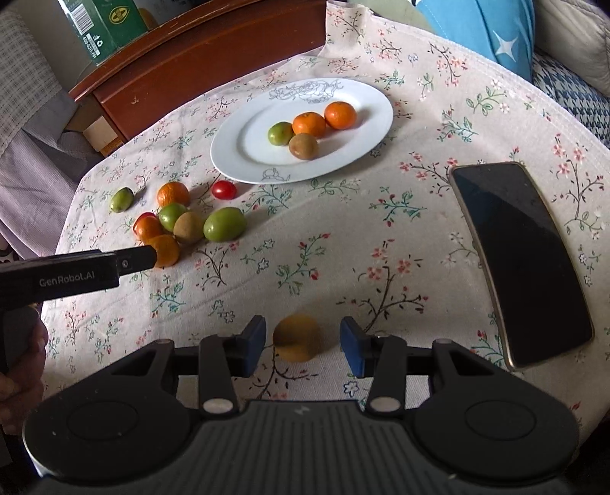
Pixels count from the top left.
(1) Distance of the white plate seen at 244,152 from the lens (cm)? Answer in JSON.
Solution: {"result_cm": 28.7}
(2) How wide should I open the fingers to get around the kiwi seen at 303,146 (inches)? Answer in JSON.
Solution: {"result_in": 1.0}
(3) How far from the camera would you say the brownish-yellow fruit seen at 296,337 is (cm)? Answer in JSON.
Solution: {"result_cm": 15.3}
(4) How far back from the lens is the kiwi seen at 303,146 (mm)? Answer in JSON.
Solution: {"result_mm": 238}
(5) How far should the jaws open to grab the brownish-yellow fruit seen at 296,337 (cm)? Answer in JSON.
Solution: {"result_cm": 2.8}
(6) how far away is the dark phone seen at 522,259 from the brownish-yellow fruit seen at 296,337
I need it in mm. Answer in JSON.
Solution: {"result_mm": 157}
